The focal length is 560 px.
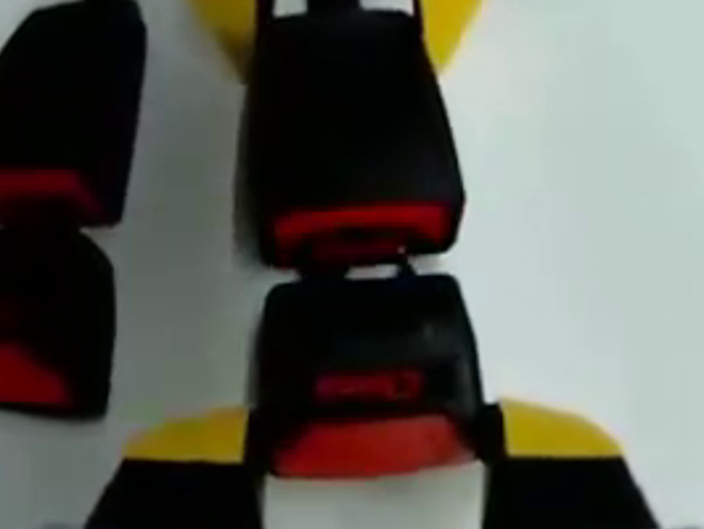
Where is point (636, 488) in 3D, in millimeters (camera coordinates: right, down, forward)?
(44, 37, 76)

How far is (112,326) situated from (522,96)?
0.476 feet

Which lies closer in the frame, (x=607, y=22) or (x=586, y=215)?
(x=586, y=215)

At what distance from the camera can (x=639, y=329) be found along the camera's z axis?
0.15 m

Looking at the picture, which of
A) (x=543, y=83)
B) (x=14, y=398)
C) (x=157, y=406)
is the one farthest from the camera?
(x=543, y=83)

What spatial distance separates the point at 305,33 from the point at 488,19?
76 mm

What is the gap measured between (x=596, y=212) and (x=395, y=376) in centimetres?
8.7

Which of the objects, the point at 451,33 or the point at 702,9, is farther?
the point at 702,9

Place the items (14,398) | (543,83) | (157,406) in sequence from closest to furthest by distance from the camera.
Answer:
(14,398) < (157,406) < (543,83)

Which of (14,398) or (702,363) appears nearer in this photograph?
(14,398)

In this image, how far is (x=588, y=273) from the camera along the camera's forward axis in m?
0.15

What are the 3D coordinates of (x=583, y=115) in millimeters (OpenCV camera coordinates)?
(78, -48, 171)

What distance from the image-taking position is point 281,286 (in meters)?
0.13

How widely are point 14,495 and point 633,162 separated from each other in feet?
0.71

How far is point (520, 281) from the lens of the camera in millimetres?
154

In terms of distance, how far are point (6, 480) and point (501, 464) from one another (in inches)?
5.29

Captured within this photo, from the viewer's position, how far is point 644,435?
139mm

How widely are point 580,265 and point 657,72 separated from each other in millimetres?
88

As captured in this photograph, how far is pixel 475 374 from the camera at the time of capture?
122 mm

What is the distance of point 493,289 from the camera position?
15.3 centimetres

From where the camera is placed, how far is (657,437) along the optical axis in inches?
5.46

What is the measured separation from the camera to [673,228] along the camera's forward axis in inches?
6.25

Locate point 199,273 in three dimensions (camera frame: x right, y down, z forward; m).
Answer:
(-0.042, 0.003, 0.154)
